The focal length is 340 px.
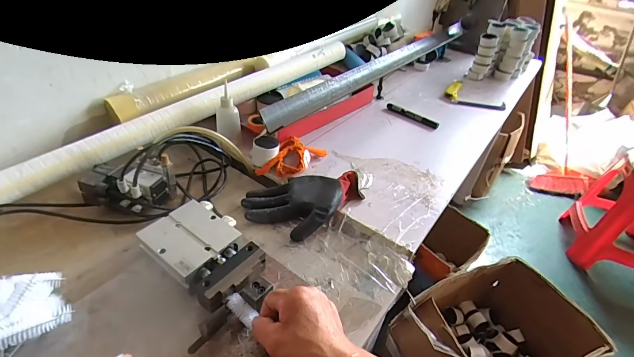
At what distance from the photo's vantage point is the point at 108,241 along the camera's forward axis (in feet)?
1.704

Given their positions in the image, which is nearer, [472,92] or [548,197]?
[472,92]

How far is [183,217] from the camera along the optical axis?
49.8 centimetres

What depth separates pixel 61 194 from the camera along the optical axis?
1.949 ft

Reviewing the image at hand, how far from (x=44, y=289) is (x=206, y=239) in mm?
195

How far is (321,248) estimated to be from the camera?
53.5 cm

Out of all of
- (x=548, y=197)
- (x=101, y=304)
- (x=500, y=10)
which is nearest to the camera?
(x=101, y=304)

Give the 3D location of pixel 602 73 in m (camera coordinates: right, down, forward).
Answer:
(1.692, -0.620, 2.000)

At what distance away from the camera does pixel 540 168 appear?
207.9 centimetres

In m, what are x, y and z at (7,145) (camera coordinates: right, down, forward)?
(-0.519, -0.056, 0.566)

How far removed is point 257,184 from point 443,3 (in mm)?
1203

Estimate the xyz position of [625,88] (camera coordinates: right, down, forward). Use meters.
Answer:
(1.837, -0.533, 2.009)

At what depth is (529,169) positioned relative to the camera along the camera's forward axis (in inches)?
84.50

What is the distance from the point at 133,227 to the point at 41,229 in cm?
13.9

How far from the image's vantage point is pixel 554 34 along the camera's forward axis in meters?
1.905

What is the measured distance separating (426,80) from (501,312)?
83.8cm

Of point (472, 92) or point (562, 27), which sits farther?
point (562, 27)

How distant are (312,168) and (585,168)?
6.500ft

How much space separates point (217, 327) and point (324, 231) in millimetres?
223

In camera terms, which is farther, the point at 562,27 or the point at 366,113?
the point at 562,27

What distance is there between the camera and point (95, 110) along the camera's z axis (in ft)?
2.119

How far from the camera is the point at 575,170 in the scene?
1.980 metres

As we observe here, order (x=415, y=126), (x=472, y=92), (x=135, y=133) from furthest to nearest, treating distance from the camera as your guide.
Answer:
1. (x=472, y=92)
2. (x=415, y=126)
3. (x=135, y=133)
